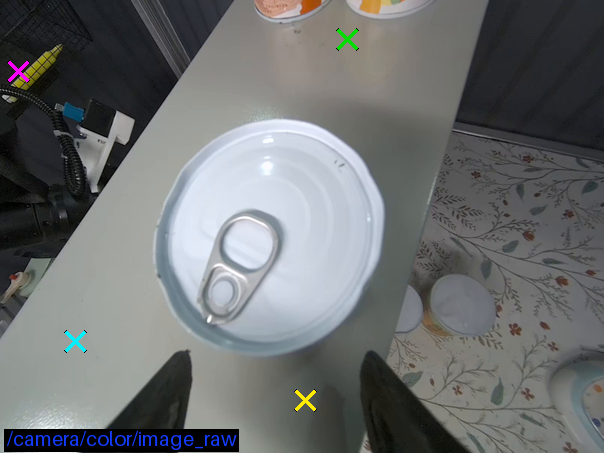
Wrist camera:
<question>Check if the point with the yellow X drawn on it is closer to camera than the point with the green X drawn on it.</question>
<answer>Yep</answer>
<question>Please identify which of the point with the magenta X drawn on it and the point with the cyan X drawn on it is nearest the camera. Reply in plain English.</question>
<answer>The point with the cyan X drawn on it is in front.</answer>
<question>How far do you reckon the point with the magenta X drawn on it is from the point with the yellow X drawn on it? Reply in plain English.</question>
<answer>Roughly 61.2 cm in a straight line.</answer>
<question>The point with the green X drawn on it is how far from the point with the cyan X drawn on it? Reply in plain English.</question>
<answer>It's about 26.4 cm.</answer>
